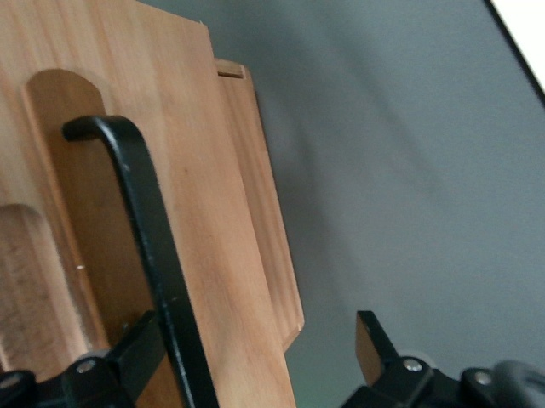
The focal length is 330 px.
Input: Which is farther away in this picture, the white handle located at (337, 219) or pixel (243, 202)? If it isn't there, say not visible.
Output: not visible
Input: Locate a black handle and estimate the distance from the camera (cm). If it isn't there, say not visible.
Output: (145, 229), 11.3 centimetres
